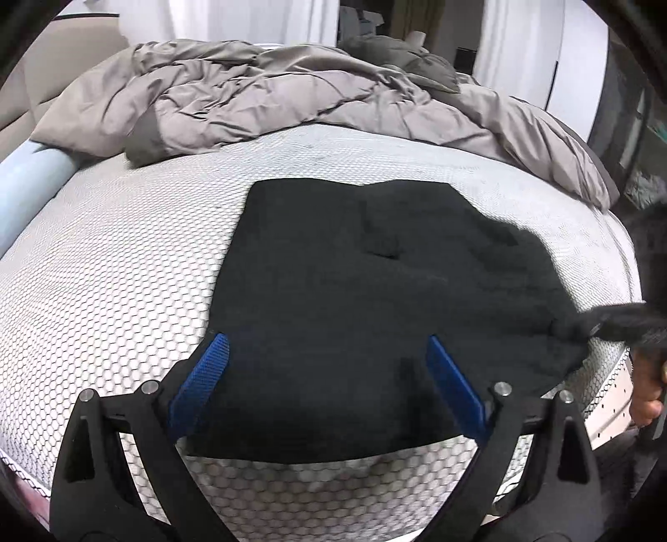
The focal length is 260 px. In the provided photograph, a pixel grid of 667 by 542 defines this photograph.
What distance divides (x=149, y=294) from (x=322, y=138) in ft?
1.909

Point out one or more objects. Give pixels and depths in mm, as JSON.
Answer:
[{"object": "rumpled grey duvet", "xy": [271, 92], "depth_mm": 627}, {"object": "white honeycomb-patterned mattress", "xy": [104, 292], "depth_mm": 229}]

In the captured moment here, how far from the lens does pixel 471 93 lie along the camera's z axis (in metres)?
0.641

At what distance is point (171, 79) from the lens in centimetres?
54.8

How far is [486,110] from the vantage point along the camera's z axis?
60.6 cm

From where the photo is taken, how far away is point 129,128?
0.515 meters

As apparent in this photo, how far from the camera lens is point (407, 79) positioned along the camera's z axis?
2.229 feet

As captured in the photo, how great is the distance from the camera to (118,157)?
538 millimetres

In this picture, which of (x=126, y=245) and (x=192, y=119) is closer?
(x=126, y=245)

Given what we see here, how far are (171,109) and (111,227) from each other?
1.345 feet

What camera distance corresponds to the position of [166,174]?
18.13 inches

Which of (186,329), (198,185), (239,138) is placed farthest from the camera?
(239,138)

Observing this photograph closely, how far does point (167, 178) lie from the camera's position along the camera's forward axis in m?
0.446

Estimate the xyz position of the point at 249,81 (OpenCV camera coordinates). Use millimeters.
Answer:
(-232, -575, 654)

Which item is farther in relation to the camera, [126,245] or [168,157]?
[168,157]

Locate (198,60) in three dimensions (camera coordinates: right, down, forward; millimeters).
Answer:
(-416, -680, 596)

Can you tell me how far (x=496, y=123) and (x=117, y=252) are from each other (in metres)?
0.986

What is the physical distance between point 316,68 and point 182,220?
0.679 meters
